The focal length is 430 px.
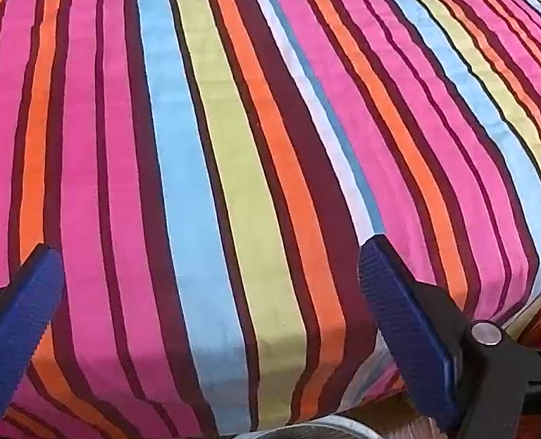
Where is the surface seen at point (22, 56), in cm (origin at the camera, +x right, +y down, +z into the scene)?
(-21.2, -13.5, 30.8)

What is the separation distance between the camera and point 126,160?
0.276 m

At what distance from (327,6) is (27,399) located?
1.401 feet

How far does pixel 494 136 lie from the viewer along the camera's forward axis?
1.105ft

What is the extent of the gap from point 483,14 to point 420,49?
0.151 meters

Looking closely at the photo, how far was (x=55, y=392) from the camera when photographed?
0.771 ft

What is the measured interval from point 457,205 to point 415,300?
0.236 meters

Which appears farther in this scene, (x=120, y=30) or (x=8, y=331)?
(x=120, y=30)

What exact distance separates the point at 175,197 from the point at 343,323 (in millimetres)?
132

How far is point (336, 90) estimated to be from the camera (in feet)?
1.104

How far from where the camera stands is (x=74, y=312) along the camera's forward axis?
0.233m

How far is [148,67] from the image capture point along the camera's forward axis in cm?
31.9

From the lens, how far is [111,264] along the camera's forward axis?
0.247m

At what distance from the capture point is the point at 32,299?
0.091 m

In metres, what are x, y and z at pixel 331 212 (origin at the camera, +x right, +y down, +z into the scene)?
(0.040, -0.004, 0.283)

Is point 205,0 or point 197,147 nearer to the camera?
point 197,147

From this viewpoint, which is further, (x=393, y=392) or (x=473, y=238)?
(x=393, y=392)
